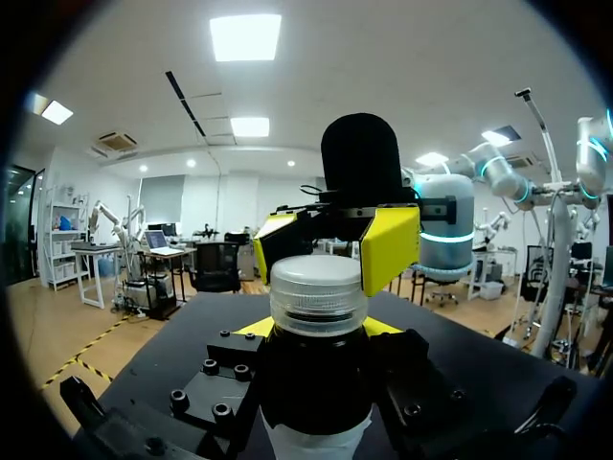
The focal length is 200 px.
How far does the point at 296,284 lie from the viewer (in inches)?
3.20

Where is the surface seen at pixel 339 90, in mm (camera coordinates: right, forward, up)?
(285, 1788, 1590)

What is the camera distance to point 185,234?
4.062 metres

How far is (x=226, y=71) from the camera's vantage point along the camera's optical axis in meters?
1.322

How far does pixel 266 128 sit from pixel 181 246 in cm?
203.3

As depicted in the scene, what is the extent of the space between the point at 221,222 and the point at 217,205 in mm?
411

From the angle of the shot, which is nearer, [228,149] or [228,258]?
[228,258]

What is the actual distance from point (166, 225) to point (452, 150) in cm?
629.9

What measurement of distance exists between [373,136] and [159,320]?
7.928 ft

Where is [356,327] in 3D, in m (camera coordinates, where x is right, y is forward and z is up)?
(0.020, 0.084, -0.041)

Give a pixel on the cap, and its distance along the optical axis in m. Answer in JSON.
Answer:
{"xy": [318, 292], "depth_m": 0.079}

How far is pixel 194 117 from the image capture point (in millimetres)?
2033

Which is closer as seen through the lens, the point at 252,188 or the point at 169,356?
the point at 169,356

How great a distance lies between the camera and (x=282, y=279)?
0.281 ft

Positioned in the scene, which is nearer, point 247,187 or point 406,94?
point 406,94

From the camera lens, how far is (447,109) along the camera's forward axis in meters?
1.745

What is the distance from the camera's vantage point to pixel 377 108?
81.94 inches

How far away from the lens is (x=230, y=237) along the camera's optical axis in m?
2.500
